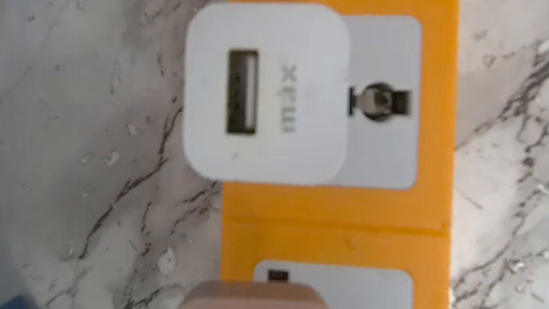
**I'm about to grab the white plug at (264, 129). How wide is it?
a) 10.2 centimeters b) 2.4 centimeters c) 20.9 centimeters d) 5.0 centimeters**
b

**Please report the distance between the lens and the white plug at (264, 129).
a) 8.3 centimeters b) 14.4 centimeters**
a

